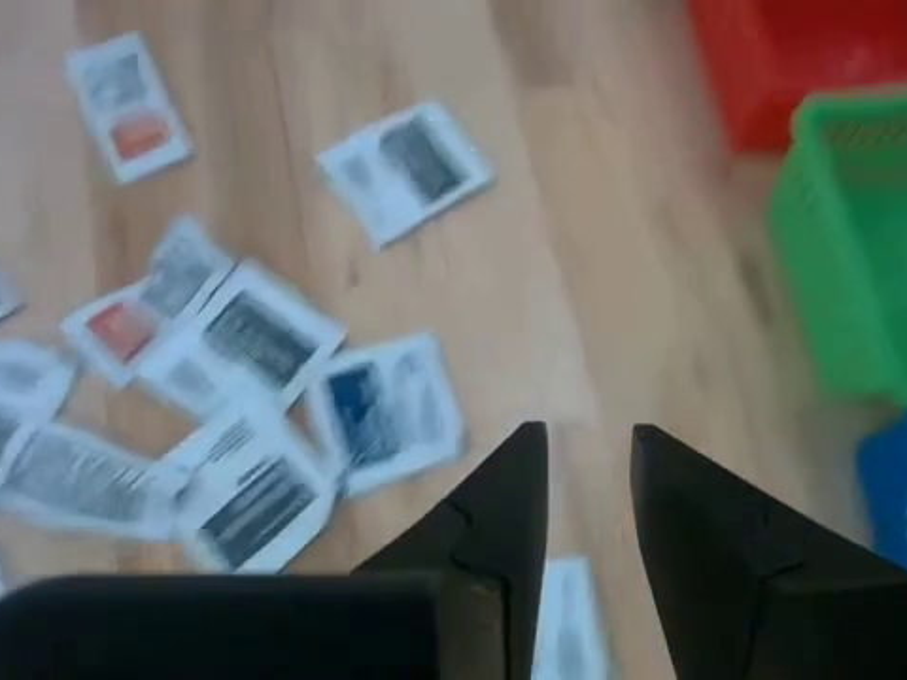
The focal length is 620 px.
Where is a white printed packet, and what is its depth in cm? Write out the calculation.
Location: (407, 169)
Endpoints: (348, 203), (463, 135)
Apparent span = √((463 − 348)² + (203 − 135)²) = 134 px
Physical span ≈ 5.7 cm
Depth = focal length × physical span / apparent span = 620 × 5.7 / 134 = 26.4 cm
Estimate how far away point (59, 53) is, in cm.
25.4
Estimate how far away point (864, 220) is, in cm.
27.3
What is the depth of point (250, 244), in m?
0.241
